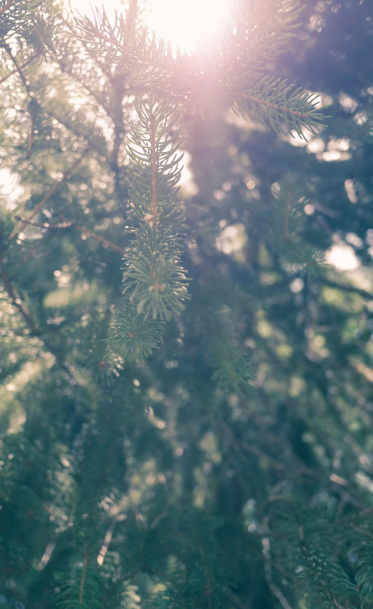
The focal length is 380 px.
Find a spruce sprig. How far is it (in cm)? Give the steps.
Position in the image: (152, 231)
Edge pixels: (141, 357), (159, 102)
Size in pixels = √((159 - 141)² + (357 - 102)²) = 256 px
True size ≈ 16.0 cm
Distance from the camera = focal length × true size / size in pixels = 380 × 16.0 / 256 = 23.8 cm
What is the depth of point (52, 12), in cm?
31.9
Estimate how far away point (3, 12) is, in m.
0.286
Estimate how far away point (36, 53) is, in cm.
33.9
